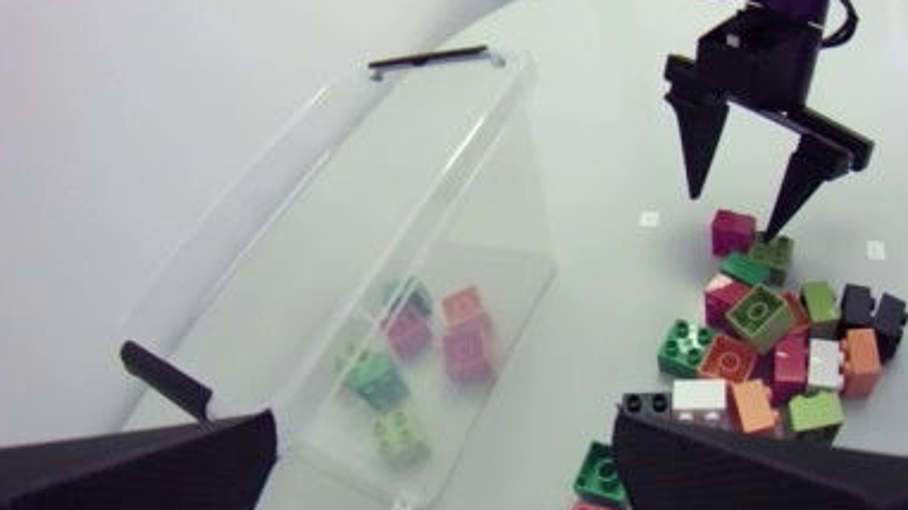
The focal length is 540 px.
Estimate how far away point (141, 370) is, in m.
0.256
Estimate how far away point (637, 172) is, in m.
0.470
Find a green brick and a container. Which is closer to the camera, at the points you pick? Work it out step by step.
Green brick: at (689, 337), depth: about 32.4 cm
Container: at (387, 172), depth: about 46.5 cm
Comparison: 32.4 < 46.5
Closer: green brick
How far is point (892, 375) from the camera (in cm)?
25.6
